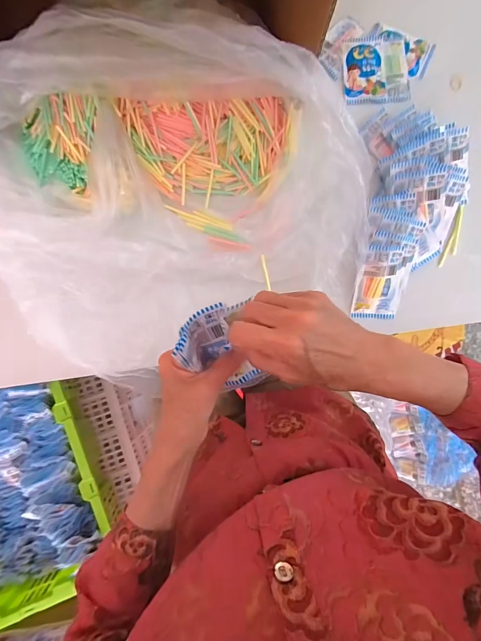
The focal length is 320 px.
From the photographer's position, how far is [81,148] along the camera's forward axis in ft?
1.375

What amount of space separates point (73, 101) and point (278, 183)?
0.949 ft

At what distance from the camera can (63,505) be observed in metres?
0.579

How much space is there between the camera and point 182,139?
468 millimetres

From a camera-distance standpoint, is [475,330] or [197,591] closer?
[197,591]

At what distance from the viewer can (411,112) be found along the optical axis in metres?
0.489

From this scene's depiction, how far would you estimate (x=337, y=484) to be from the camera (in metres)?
0.297

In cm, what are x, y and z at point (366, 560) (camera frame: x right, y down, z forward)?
(9.3, 17.7, 23.7)

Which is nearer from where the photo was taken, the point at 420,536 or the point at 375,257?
the point at 420,536

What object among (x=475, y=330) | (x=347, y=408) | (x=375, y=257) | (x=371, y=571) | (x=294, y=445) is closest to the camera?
(x=371, y=571)

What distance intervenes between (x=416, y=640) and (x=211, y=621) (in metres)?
0.134

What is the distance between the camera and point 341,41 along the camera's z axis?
0.514m

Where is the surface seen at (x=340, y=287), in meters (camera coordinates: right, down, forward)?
(0.137, -0.045, 0.443)

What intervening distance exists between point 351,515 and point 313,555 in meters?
0.046

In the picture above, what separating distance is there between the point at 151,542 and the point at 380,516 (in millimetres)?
208

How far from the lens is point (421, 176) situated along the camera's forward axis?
0.446m

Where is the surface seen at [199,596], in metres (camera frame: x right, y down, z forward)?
(-0.031, 0.209, 0.244)

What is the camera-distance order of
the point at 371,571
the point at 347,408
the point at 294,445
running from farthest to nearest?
the point at 347,408
the point at 294,445
the point at 371,571

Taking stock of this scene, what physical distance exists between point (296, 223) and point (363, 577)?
1.341ft

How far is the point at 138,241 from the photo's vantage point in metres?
0.412

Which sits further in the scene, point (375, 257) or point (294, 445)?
point (375, 257)

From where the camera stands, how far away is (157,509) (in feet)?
1.001

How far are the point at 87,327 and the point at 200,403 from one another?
0.223 m
